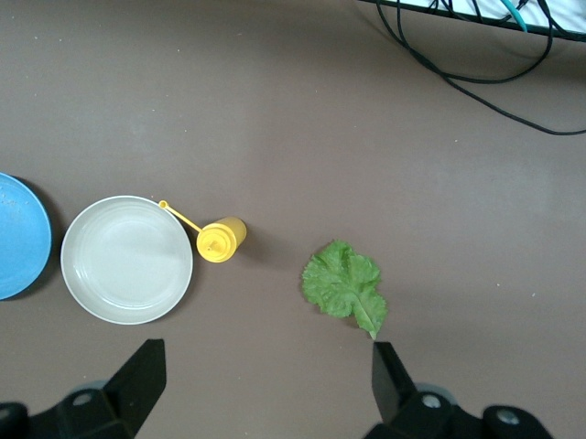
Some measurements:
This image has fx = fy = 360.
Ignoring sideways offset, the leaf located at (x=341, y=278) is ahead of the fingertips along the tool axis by 0.395 m.
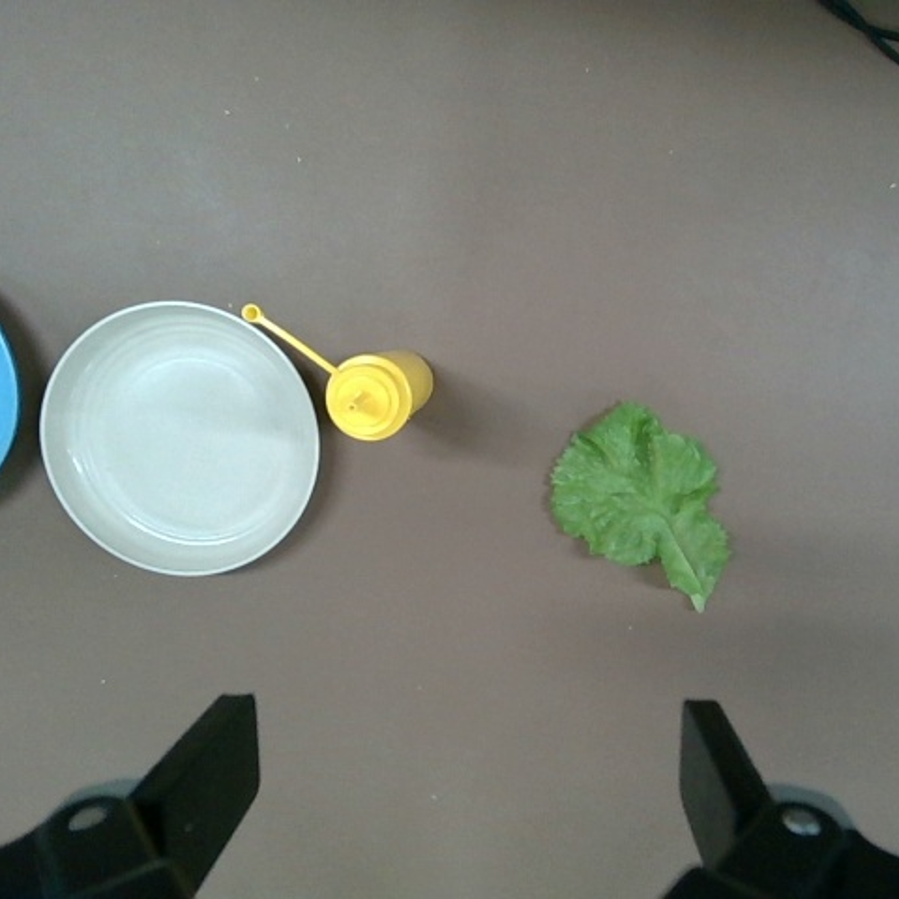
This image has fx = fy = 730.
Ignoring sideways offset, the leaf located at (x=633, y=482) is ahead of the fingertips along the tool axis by 0.383 m.
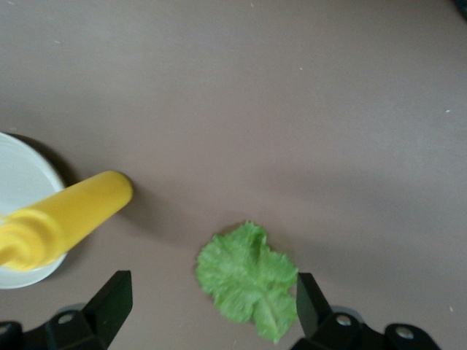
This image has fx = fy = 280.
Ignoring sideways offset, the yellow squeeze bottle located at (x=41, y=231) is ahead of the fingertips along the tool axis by 0.039 m.
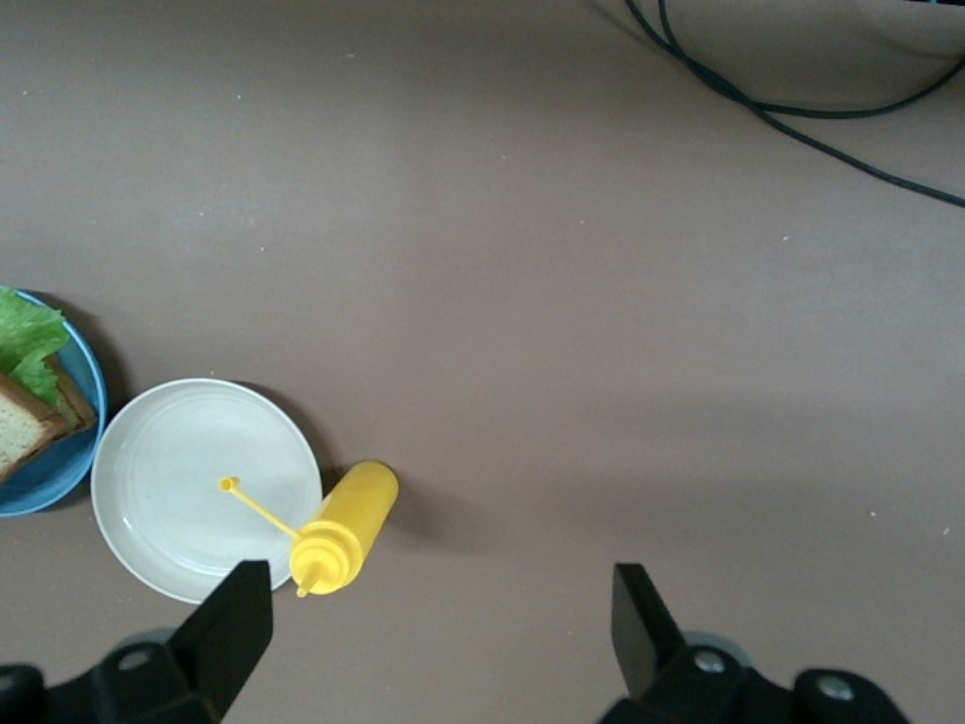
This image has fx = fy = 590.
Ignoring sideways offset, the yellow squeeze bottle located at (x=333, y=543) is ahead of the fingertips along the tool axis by 0.197 m.
